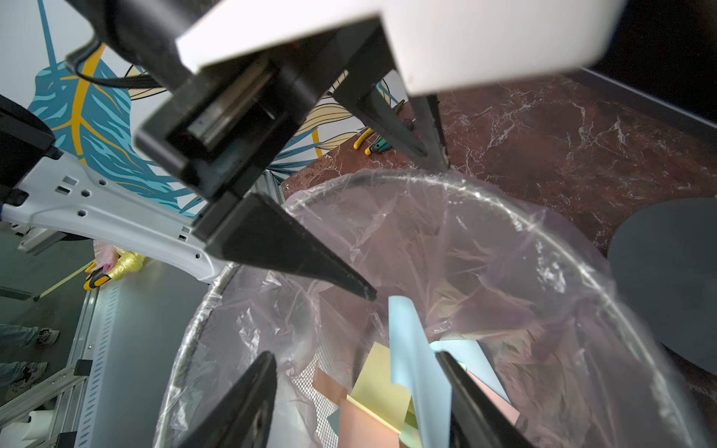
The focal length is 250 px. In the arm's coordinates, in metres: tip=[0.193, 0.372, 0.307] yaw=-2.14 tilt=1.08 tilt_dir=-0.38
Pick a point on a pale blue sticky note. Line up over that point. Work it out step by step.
Pale blue sticky note: pixel (431, 414)
Spot straight below the gripper: (424, 389)
Gap right in the picture ≈ 0.026 m
Gap up in the picture ≈ -0.014 m
Picture right, in the arm's axes = (cos(yaw), sin(yaw)) = (cos(-2.14), sin(-2.14)) = (-0.539, -0.842)
Picture up, in the arm's axes = (-sin(yaw), cos(yaw)) = (0.842, -0.539)
Move = gap right × picture right + gap up × picture up = 0.026 × (-0.539, -0.842) + (-0.014) × (0.842, -0.539) = (-0.026, -0.014) m
Goal = tip + move = (0.193, 0.372) + (-0.026, -0.014) = (0.167, 0.358) m
Distance to move = √((-0.026)² + (-0.014)²) = 0.030 m
Lined up before moving (within 0.02 m)? 0.030 ≥ 0.02, so no
